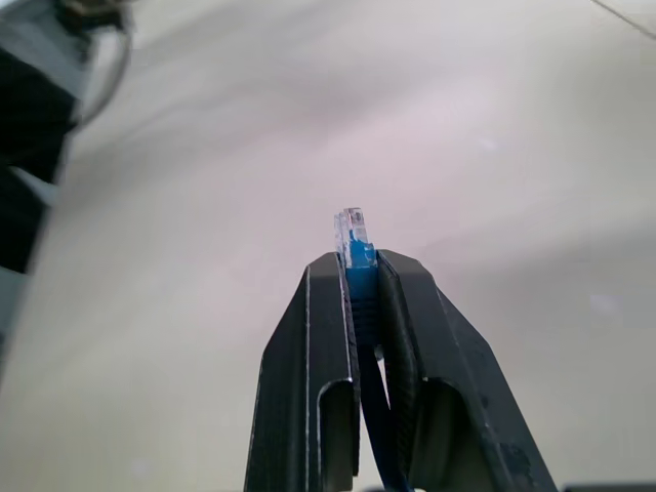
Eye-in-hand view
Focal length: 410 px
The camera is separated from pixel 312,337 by 0.067 m.
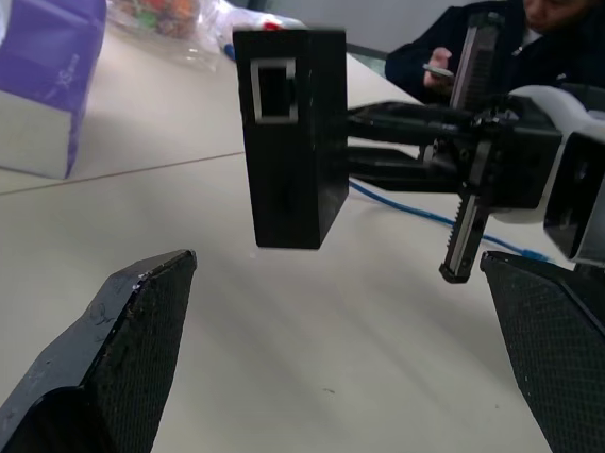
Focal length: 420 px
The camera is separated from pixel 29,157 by 0.205 m.
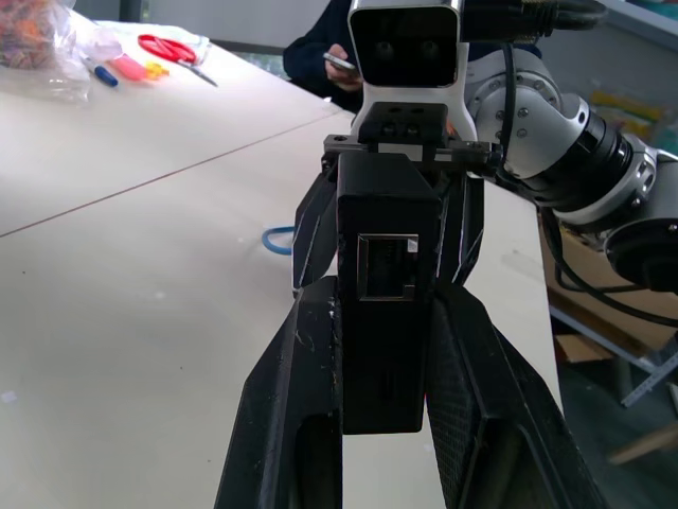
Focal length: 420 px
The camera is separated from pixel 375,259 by 0.084 m.
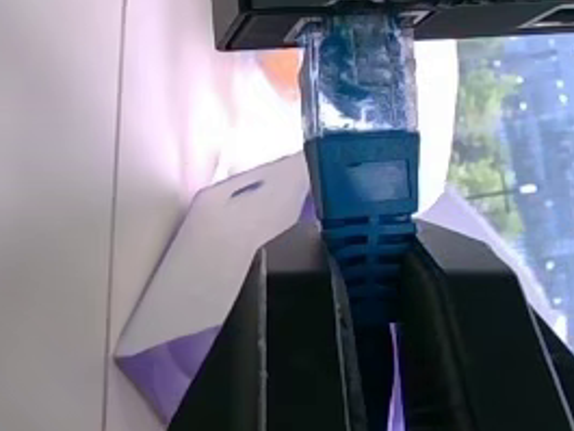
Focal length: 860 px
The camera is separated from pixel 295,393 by 0.068 m.
